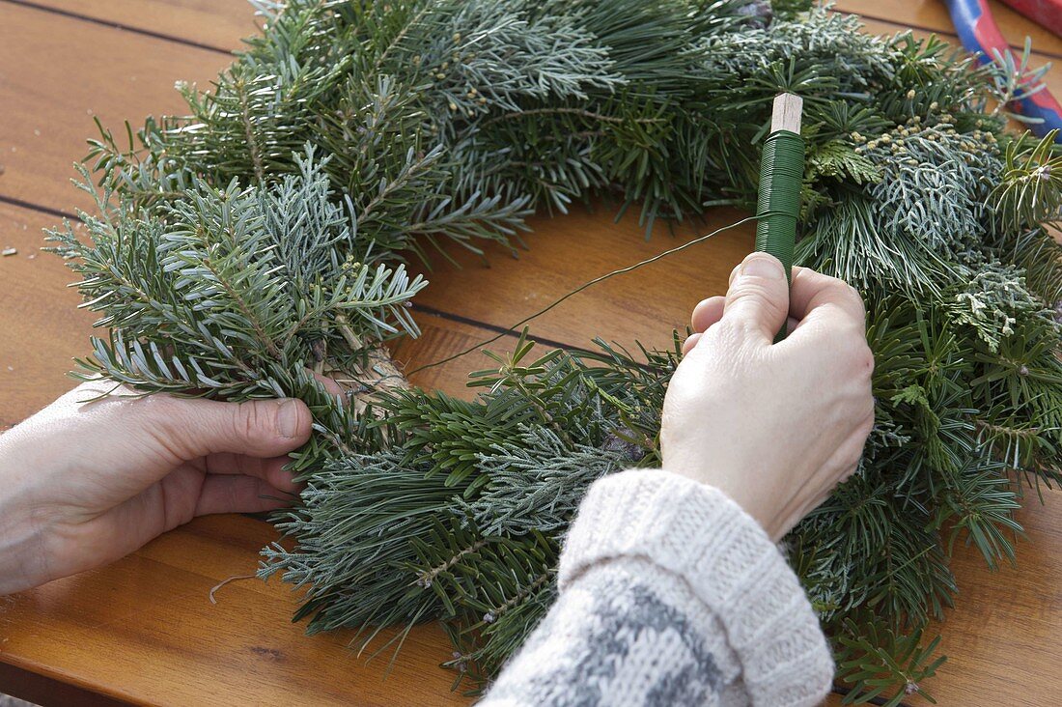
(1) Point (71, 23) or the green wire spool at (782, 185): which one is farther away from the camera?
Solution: point (71, 23)
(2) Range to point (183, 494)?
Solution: approx. 60.6 cm
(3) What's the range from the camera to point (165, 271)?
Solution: approx. 57.0 cm
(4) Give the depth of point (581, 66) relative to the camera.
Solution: approx. 66.5 cm
